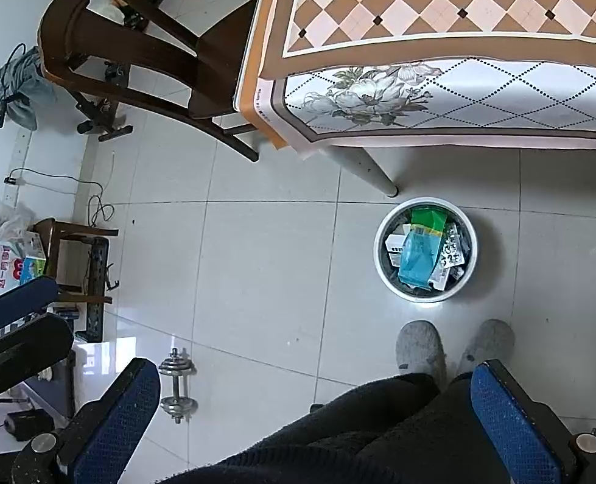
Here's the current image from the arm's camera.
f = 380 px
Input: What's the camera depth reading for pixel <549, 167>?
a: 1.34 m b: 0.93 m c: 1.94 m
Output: b
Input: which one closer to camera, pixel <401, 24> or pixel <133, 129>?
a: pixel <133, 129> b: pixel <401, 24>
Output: b
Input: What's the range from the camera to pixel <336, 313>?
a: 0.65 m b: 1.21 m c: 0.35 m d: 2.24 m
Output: b
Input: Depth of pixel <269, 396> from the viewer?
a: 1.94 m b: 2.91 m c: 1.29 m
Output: c
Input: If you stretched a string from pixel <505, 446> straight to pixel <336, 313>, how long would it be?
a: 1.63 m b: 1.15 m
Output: b
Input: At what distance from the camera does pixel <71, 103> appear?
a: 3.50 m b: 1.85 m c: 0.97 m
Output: b
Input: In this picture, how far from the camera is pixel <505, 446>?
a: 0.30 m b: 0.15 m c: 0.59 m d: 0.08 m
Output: d
